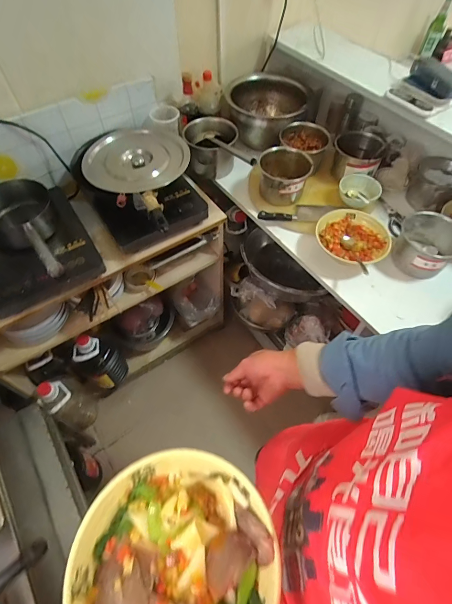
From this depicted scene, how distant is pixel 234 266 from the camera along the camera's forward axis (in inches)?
53.93

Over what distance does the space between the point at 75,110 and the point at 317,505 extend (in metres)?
1.017

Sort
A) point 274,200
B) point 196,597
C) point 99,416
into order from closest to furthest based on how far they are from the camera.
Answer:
point 196,597 → point 274,200 → point 99,416

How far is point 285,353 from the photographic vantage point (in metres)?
0.562

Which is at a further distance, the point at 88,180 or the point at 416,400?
the point at 88,180

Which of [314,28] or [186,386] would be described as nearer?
[314,28]

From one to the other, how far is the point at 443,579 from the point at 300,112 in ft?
3.670

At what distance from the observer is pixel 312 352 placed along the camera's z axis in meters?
0.545

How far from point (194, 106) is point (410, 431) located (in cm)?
106.5

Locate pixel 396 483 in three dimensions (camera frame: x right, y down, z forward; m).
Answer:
(0.135, 0.144, 0.265)

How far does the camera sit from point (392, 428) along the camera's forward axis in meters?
0.317

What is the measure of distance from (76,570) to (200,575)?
0.118 metres

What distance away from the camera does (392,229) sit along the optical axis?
95.8cm

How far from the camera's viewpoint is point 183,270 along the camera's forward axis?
3.857ft

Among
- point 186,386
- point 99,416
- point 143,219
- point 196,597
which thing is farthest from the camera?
point 186,386

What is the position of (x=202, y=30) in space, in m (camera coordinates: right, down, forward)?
(-0.069, -0.811, 1.002)

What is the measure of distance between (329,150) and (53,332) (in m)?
1.009

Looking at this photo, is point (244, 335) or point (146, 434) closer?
point (146, 434)

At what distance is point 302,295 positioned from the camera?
1.051 meters

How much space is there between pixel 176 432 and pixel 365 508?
1.266 metres

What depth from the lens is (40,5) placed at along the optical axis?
2.728 ft

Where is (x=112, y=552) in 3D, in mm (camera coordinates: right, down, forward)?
(-114, 249, 333)

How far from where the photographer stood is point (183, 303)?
131.2 centimetres
